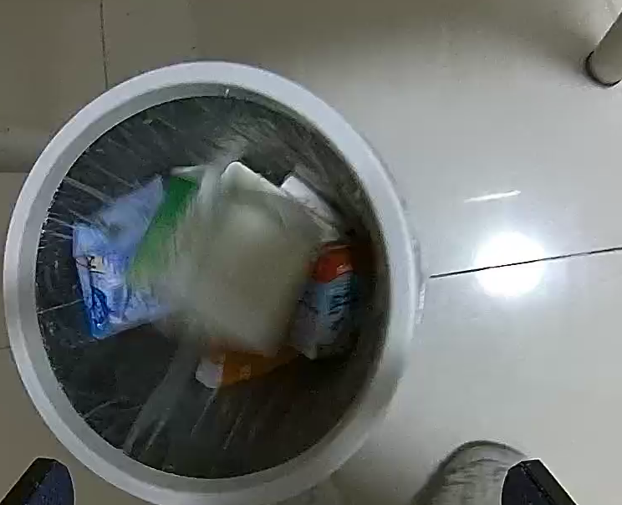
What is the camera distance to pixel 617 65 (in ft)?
1.277

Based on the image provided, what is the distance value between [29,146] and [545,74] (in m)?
0.490

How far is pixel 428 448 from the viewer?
0.462 meters

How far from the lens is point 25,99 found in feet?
1.787

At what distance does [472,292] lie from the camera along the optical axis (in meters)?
0.455

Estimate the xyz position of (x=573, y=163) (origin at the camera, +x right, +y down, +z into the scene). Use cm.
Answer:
(24.4, -8.9, 43.6)

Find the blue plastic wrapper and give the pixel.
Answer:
(111, 267)

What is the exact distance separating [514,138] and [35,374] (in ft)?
1.420

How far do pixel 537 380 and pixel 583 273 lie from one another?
0.356 feet

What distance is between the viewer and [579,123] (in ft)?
1.423

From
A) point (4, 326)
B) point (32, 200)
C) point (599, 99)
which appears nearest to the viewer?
point (32, 200)

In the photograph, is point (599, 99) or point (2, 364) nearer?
point (599, 99)

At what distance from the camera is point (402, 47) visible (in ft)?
1.523

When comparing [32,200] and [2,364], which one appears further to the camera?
[2,364]

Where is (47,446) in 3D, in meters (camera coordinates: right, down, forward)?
(-0.324, 0.230, 0.541)

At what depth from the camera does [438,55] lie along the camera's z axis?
458mm

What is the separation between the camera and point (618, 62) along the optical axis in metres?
0.385

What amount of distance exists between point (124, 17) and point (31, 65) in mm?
139
